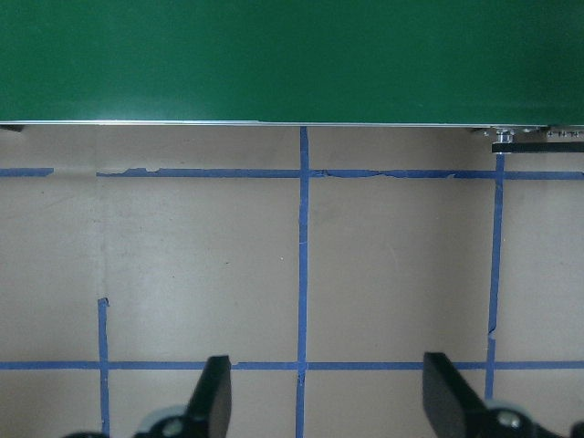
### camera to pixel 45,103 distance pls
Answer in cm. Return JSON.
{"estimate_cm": 42.7}

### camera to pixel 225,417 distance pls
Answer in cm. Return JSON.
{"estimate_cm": 14.0}

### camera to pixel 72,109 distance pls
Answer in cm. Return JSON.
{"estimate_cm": 42.8}

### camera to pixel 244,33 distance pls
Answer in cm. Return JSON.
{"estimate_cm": 42.9}

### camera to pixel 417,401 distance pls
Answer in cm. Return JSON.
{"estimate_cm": 53.7}

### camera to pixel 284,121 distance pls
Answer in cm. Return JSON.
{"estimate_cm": 43.5}

